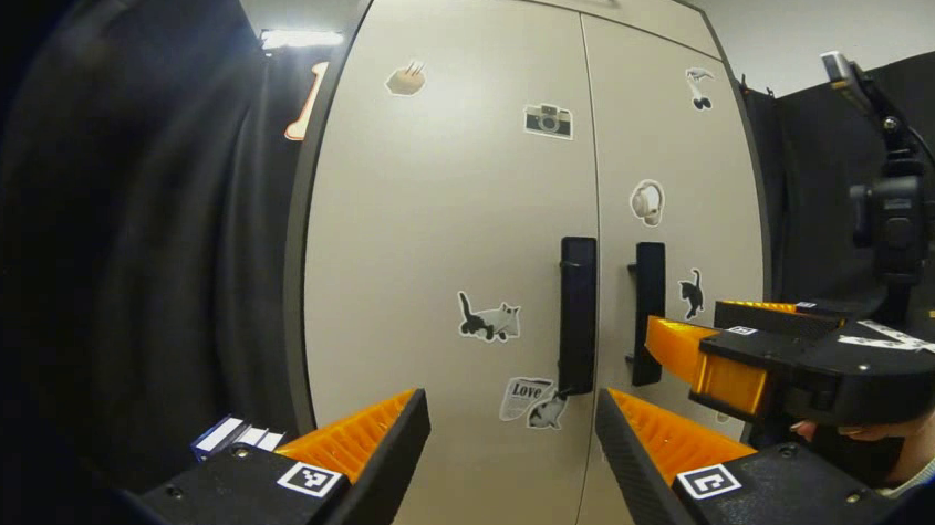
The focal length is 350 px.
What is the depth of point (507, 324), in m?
0.283
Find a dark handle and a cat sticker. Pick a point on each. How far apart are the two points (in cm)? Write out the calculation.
Dark handle: at (578, 247), depth ≈ 26.9 cm
Cat sticker: at (495, 324), depth ≈ 28.1 cm
Gap in the image plane ≈ 9.7 cm
Depth gap = 28.1 − 26.9 = 1.2 cm
Distance = √(gap in the image plane² + depth gap²) = √(9.7² + 1.2²) = 9.8 cm
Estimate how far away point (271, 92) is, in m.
0.751
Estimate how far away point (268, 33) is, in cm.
154.8
